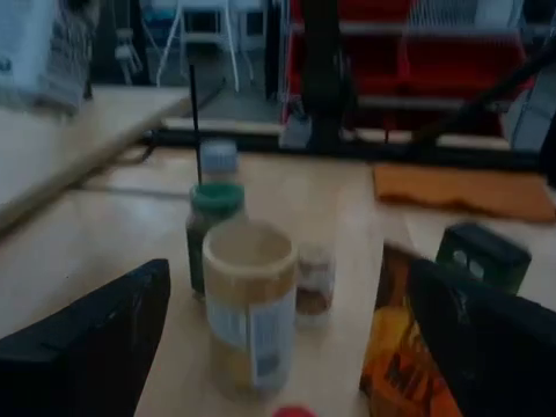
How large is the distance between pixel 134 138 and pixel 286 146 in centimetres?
39.1

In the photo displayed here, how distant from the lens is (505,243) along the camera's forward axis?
11.65 inches

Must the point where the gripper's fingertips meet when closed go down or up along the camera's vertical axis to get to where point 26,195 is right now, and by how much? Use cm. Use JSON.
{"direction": "up", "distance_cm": 2.8}

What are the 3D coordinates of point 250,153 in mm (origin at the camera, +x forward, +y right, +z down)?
(701, -52, -102)

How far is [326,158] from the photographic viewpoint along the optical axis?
0.682m

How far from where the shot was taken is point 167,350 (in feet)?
0.971

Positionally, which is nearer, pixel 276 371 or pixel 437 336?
pixel 437 336

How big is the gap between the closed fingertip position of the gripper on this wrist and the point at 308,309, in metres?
0.224

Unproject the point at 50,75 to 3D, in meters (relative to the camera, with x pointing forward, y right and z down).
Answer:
(0.192, -0.121, -0.071)

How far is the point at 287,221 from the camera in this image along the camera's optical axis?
1.580 ft

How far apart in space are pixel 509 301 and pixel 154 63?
457.2 cm

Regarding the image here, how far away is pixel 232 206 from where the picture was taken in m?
0.300

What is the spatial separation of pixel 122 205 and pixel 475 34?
197.0 cm

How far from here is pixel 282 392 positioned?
26.8 cm

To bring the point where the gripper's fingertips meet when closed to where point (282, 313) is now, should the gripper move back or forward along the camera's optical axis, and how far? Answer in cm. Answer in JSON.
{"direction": "forward", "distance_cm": 12.2}

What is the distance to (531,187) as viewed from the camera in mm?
579

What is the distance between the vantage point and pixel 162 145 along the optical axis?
72.9 cm

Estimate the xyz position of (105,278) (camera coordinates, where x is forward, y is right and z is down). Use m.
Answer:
(0.373, -0.176, 0.072)

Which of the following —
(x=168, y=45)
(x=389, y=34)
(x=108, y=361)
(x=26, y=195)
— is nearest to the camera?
(x=108, y=361)

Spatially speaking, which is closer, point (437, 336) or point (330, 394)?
point (437, 336)

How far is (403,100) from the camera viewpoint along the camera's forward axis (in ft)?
6.518

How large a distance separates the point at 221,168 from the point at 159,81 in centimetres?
367.8

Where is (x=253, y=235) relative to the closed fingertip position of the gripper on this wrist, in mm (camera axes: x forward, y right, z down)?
(142, -21, -2)

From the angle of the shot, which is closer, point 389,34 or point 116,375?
point 116,375

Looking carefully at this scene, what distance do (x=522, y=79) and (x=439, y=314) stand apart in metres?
0.651

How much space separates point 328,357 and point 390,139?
524mm

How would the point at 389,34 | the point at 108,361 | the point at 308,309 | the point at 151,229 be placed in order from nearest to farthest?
the point at 108,361 → the point at 308,309 → the point at 151,229 → the point at 389,34
